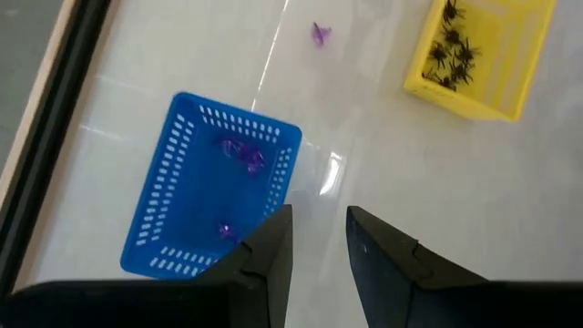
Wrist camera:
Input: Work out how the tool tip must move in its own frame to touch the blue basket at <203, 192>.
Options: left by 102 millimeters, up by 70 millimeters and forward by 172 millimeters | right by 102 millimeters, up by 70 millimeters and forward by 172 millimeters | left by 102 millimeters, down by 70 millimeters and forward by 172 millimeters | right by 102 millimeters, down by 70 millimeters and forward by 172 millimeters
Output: left by 102 millimeters, down by 70 millimeters and forward by 172 millimeters
